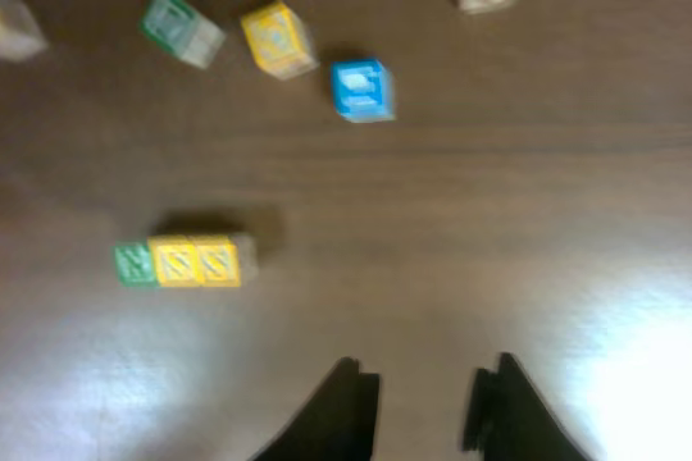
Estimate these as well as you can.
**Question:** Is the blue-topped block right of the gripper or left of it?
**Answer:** left

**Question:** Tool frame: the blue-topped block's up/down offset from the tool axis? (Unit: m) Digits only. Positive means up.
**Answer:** 0.050

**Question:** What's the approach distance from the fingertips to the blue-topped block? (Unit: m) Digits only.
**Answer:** 0.205

